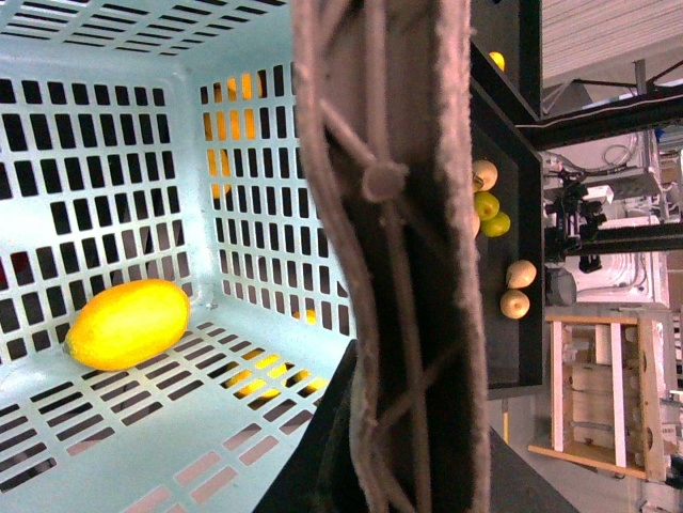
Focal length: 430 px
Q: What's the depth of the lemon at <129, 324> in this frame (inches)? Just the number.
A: 11.1
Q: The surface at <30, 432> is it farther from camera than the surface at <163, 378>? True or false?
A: False.
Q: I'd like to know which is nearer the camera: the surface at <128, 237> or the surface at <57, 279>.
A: surface at <57, 279>
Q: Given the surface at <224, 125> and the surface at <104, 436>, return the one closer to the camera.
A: surface at <104, 436>
